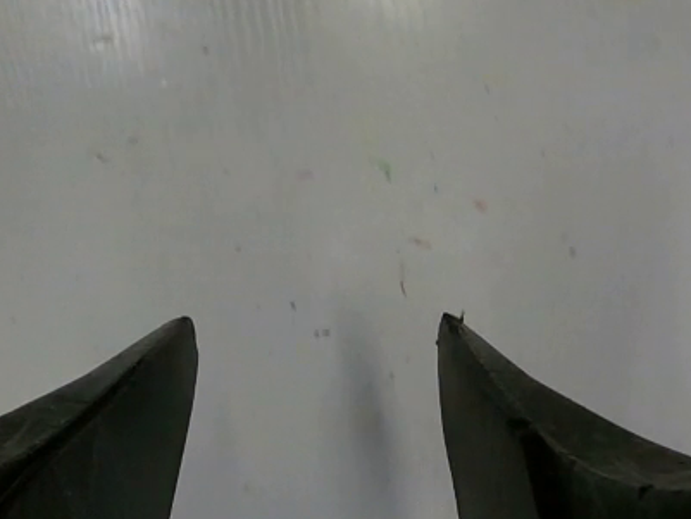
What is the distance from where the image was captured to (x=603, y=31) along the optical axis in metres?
0.248

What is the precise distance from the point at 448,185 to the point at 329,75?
2.39 inches

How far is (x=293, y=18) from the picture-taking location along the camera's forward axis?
0.795ft

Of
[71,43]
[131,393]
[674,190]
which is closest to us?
[131,393]

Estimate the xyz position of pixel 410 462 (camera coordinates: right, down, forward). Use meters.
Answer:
(0.027, 0.085, 0.283)

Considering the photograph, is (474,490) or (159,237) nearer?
(474,490)

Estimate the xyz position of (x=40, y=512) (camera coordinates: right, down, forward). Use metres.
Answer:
(-0.033, 0.028, 0.073)

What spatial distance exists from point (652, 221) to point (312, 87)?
141 millimetres

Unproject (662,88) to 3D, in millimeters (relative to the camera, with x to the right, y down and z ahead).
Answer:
(119, -64, 253)

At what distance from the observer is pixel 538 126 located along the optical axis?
0.834 ft

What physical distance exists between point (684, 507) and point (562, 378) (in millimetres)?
245

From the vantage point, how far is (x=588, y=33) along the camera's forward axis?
0.247 meters

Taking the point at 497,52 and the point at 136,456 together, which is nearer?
the point at 136,456

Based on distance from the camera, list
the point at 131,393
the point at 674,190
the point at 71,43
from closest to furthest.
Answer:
the point at 131,393 → the point at 71,43 → the point at 674,190

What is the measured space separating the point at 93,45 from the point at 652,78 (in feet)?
0.676

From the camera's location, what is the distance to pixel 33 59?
0.242 meters

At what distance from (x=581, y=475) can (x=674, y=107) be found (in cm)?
22.7

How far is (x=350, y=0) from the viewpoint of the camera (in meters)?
0.242

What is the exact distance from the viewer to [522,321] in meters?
0.271

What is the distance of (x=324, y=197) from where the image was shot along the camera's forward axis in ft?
0.843

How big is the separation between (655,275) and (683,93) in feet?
0.230

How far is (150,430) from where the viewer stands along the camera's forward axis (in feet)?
0.371
